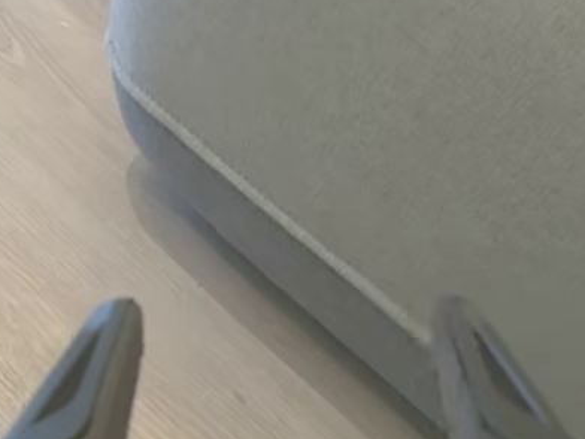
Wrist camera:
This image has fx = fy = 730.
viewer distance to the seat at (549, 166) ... 365mm
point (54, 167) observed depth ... 615mm
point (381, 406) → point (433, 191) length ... 214mm
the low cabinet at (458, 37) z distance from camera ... No low cabinet visible
